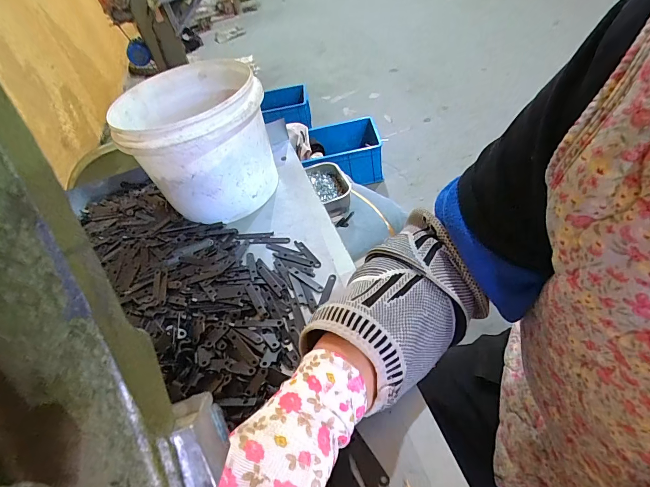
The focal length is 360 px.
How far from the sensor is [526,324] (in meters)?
0.298

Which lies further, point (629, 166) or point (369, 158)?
point (369, 158)

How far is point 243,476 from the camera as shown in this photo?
18.4cm

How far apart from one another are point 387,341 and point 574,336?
11.4cm

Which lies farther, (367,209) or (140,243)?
(367,209)

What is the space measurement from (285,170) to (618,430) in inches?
19.01

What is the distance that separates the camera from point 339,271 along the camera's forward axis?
39.5 cm

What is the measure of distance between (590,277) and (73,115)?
2879mm

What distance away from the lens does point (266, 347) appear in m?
0.342

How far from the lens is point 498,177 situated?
27.4 centimetres

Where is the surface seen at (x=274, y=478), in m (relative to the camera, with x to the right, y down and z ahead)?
(-0.026, 0.119, 0.180)

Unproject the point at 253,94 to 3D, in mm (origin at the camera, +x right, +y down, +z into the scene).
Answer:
(-86, -181, 429)

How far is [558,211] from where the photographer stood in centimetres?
20.1

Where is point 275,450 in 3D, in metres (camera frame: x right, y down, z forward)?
(-0.026, 0.110, 0.189)

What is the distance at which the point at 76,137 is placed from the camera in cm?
225.7

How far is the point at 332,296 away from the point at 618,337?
0.783 ft

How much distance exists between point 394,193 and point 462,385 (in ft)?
4.619

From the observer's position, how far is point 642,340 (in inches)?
7.12

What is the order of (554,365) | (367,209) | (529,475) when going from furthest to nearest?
(367,209) → (529,475) → (554,365)

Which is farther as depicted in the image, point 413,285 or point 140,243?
point 140,243

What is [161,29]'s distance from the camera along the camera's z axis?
223.4cm

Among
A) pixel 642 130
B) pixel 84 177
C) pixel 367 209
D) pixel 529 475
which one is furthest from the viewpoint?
pixel 84 177

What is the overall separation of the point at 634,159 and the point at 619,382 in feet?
0.408
